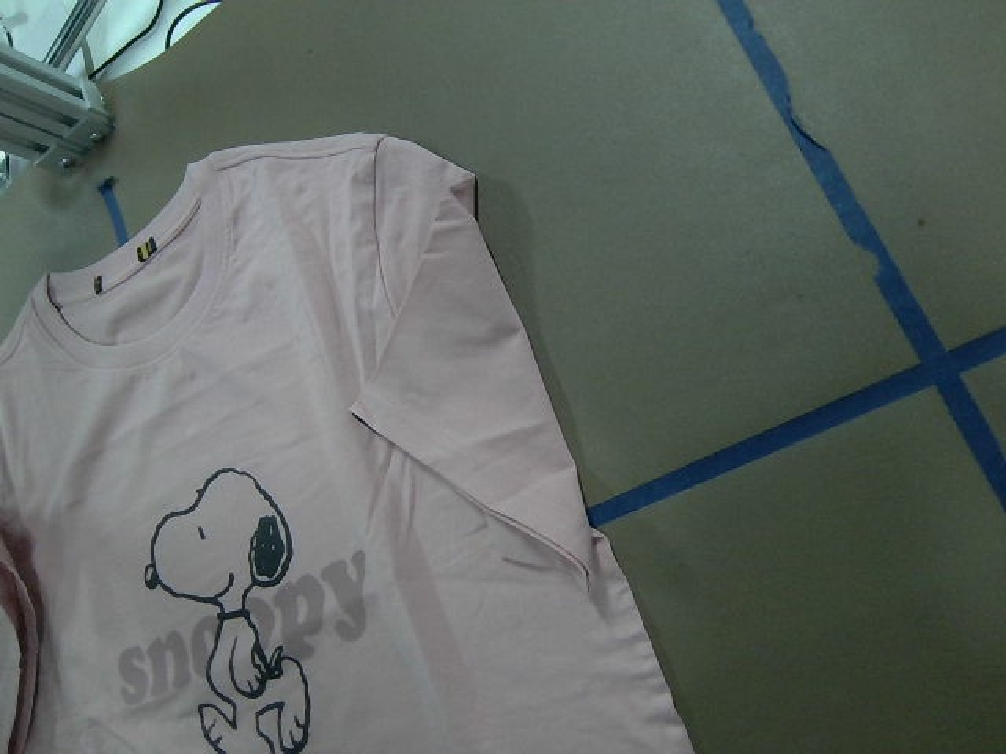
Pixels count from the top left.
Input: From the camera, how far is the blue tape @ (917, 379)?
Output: 29.9 cm
